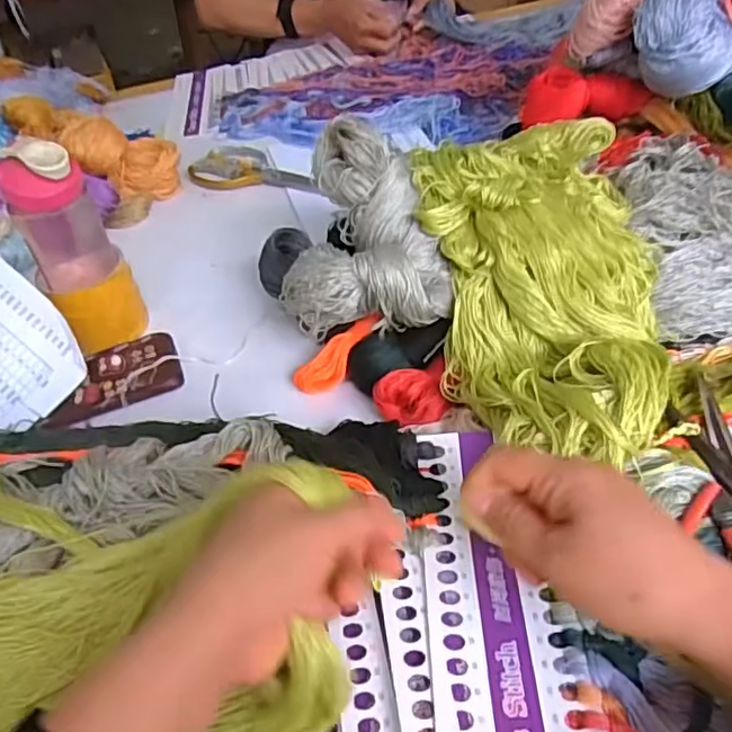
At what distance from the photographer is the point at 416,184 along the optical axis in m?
0.547

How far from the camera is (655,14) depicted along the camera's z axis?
0.608m

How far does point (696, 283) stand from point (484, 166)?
20.0 cm

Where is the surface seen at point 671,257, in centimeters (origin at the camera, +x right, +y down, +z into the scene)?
(25.4, -9.0, 54.0)

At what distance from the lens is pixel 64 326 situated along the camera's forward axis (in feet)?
1.877

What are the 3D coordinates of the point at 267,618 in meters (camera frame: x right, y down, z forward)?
(-0.045, 0.115, 0.295)

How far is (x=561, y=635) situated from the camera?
352 mm

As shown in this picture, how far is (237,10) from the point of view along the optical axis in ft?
3.861

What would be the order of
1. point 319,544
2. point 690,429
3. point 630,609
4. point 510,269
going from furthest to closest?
point 510,269, point 690,429, point 319,544, point 630,609

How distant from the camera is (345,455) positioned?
1.484 feet

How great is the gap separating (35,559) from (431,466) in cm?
25.6

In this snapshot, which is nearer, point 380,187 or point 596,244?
point 596,244

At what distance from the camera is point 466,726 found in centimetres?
32.3

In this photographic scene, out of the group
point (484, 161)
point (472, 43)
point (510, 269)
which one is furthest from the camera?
point (472, 43)

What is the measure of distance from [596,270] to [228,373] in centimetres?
33.2

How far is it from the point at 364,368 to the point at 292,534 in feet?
0.913

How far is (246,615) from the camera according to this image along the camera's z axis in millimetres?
285

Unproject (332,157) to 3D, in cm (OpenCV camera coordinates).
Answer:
(-2.9, -18.2, 56.6)

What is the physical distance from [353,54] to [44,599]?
3.421 feet

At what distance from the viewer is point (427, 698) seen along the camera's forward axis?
1.098ft

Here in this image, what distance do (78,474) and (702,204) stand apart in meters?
0.534

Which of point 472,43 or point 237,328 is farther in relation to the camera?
point 472,43

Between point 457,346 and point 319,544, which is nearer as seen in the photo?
point 319,544
